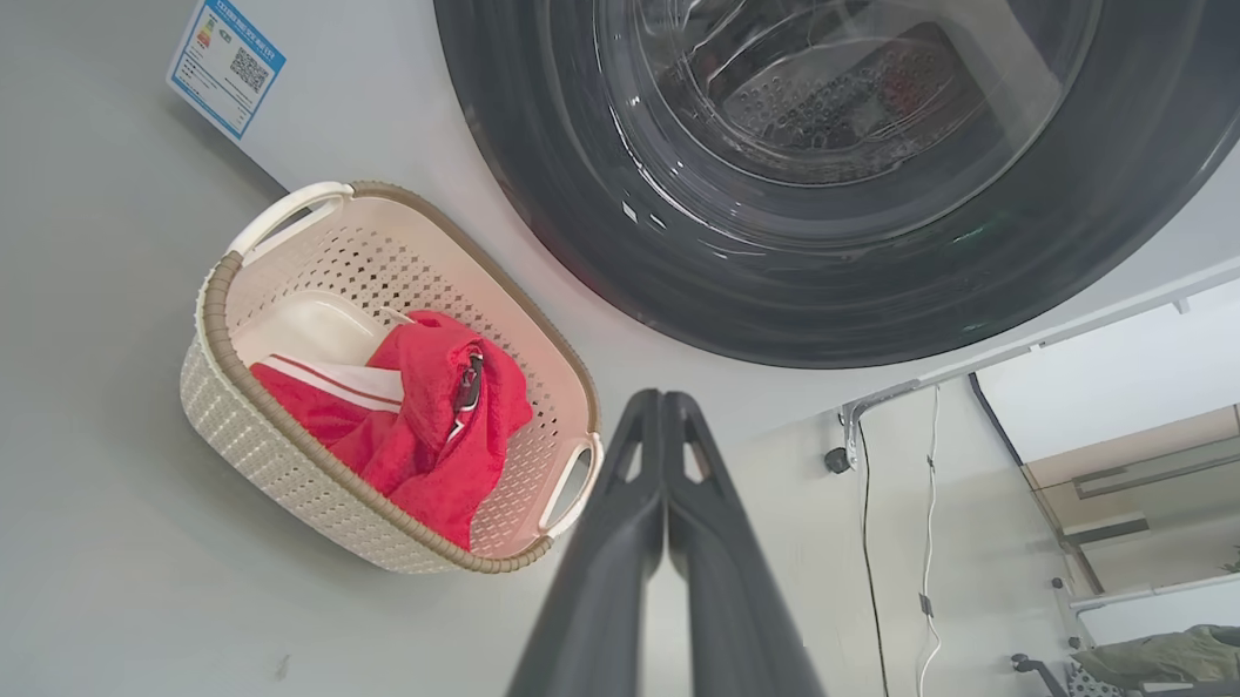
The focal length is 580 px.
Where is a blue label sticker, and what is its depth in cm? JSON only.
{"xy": [227, 67], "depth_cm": 42.4}
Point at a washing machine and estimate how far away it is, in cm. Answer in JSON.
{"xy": [843, 137], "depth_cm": 41.3}
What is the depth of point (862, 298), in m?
0.403
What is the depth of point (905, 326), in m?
0.398
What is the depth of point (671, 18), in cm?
39.6
